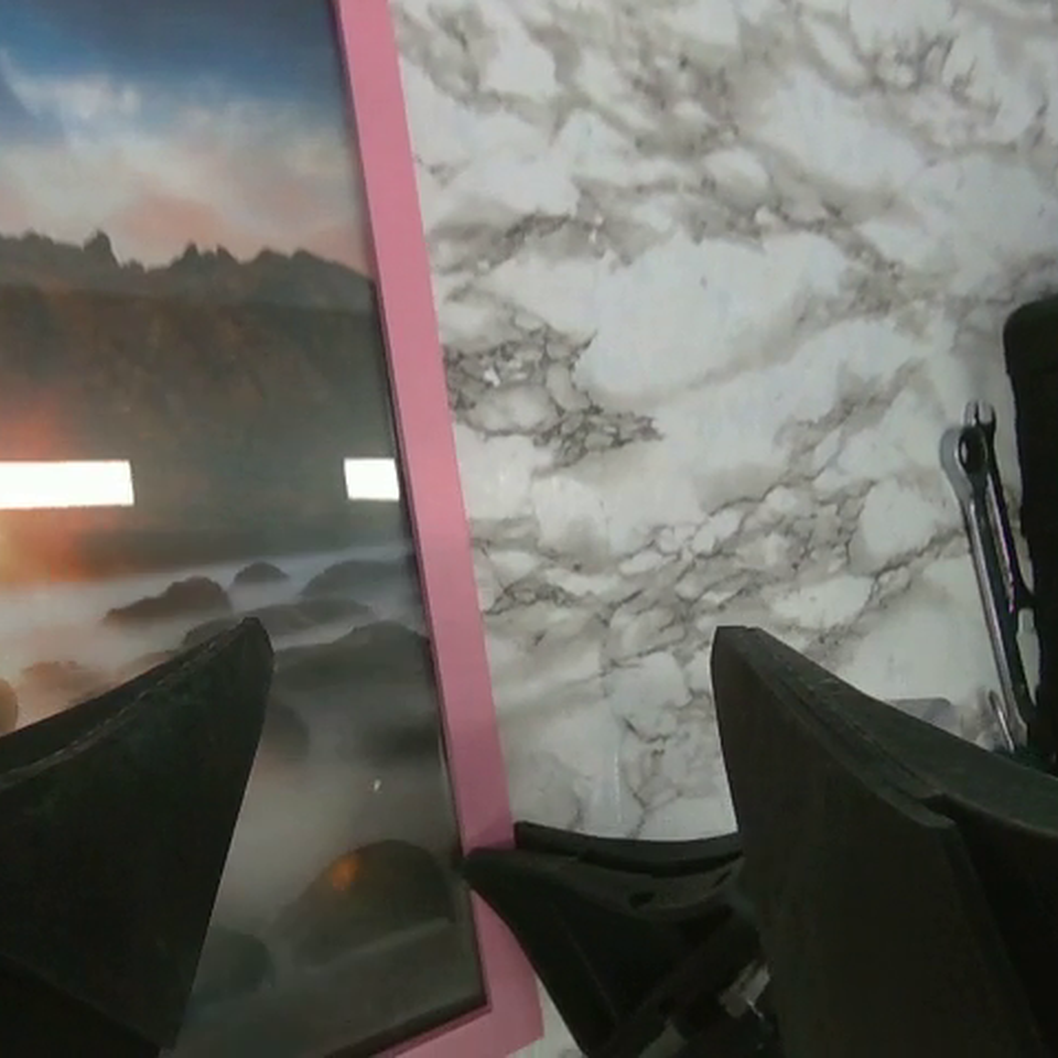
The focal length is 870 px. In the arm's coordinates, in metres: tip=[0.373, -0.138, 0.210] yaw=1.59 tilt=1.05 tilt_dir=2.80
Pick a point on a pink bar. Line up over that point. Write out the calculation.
Pink bar: at (505, 1026)
Spot straight below the gripper: (244, 626)
Error right in the picture ≈ 0.104 m
Error up in the picture ≈ -0.163 m
Picture right, in the arm's axes = (cos(yaw), sin(yaw)) = (cos(1.59), sin(1.59)) = (-0.019, 1.000)
Picture up, in the arm's axes = (-sin(yaw), cos(yaw)) = (-1.000, -0.019)
Move = error right × picture right + error up × picture up = 0.104 × (-0.019, 1.000) + (-0.163) × (-1.000, -0.019) = (0.161, 0.107) m
Target = tip + move = (0.373, -0.138) + (0.161, 0.107) = (0.534, -0.031) m
Distance to move = √(0.161² + 0.107²) = 0.193 m
Already lined up (within 0.02 m)? 0.193 ≥ 0.02, so no
